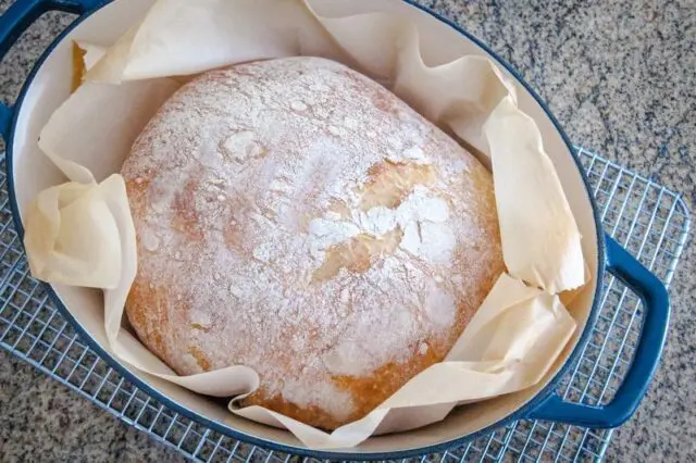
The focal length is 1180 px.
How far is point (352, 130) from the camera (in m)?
0.616
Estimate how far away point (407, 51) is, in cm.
64.7
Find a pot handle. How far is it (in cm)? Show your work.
Position in the image: (639, 360)
Edge pixels: (592, 427), (650, 273)
Size in pixels = √((650 − 592)² + (427 − 273)²) = 165 px
Actual size ≈ 8.1 cm
Distance = focal length × actual size ÷ size in pixels = 1180 × 8.1 ÷ 165 = 57.9 cm
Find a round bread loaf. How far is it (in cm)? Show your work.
Position in the image: (305, 237)
Edge pixels: (132, 152), (471, 315)
Size in pixels = √((471 − 132)² + (315 − 152)²) = 376 px
Actual size ≈ 19.2 cm
Distance = focal length × actual size ÷ size in pixels = 1180 × 19.2 ÷ 376 = 60.3 cm
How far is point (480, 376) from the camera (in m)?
0.560
